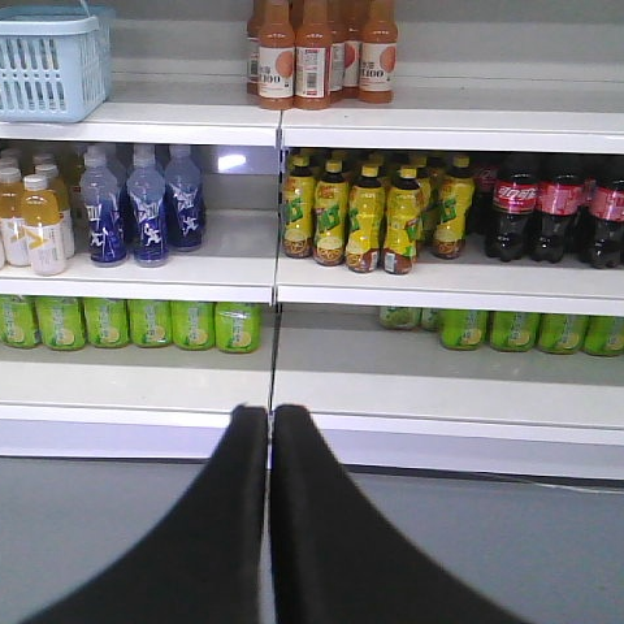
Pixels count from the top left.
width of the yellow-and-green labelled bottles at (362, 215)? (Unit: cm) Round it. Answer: 6 centimetres.
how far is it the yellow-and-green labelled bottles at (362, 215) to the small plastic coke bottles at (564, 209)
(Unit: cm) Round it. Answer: 39 centimetres.
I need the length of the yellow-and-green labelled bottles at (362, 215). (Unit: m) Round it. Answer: 0.21 metres.
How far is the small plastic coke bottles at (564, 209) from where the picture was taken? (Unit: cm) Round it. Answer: 123 centimetres.
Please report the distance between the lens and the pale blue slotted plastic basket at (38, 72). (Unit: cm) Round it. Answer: 99 centimetres.
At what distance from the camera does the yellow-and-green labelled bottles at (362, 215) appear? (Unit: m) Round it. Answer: 1.19 metres.
